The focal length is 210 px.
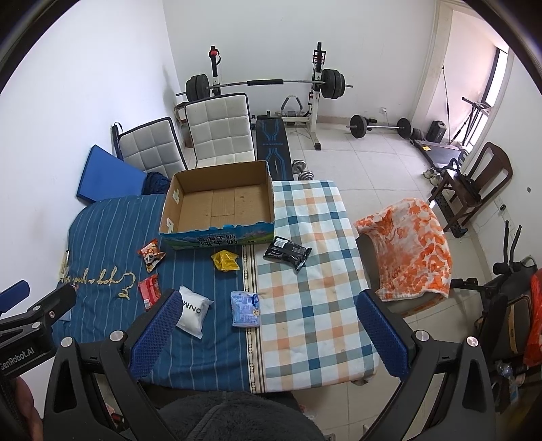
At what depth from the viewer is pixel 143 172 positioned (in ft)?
3.484

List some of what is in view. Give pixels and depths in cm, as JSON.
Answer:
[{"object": "red pack", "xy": [149, 290], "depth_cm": 51.5}, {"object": "white pouch", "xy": [193, 312], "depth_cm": 46.4}, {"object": "empty cardboard box", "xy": [219, 204], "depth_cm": 70.3}, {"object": "yellow pack", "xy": [224, 260], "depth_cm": 54.8}, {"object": "light-blue pack", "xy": [246, 309], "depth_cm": 48.5}, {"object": "black pack", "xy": [287, 253], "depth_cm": 58.9}]

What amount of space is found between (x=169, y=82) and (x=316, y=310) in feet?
7.341

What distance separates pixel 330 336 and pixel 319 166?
1643mm

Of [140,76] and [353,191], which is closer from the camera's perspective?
[140,76]

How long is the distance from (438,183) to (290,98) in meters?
1.833

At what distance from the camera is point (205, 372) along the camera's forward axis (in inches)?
16.34

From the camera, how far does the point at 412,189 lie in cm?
171.4

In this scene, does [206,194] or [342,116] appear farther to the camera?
[342,116]

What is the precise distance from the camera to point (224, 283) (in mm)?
559

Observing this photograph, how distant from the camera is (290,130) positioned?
7.114ft

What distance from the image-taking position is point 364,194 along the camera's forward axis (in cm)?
166.9

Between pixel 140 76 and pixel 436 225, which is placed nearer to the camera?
pixel 436 225

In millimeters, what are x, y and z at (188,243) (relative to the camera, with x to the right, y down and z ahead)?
(-244, 46, 581)

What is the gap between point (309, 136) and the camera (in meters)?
2.104

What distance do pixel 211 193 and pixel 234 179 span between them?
10.0 cm

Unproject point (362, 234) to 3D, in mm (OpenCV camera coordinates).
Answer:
(383, 29, 823)

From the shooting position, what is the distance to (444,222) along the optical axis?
1.486 meters
